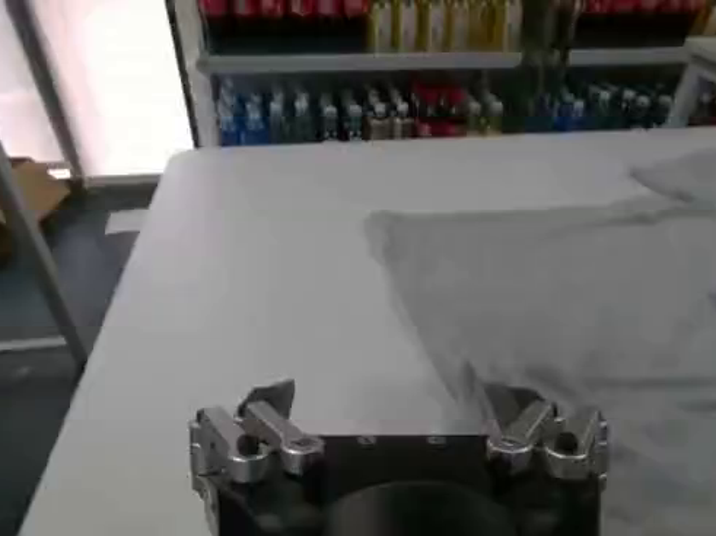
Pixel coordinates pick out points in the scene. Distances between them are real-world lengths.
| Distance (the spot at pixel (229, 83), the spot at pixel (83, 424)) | 1.4 m |
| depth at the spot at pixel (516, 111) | 1.4 m |
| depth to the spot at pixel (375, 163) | 0.6 m |
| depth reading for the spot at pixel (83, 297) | 1.6 m |
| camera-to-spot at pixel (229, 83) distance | 1.5 m |
